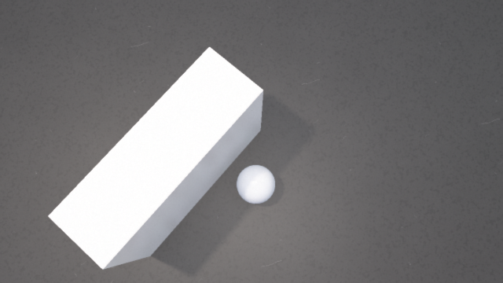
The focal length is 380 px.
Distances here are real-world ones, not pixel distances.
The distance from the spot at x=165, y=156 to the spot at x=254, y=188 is 11.5 cm.
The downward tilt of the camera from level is 77°.
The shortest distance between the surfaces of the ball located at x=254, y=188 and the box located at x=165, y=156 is 1.7 cm.
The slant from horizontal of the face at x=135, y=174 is 0°.
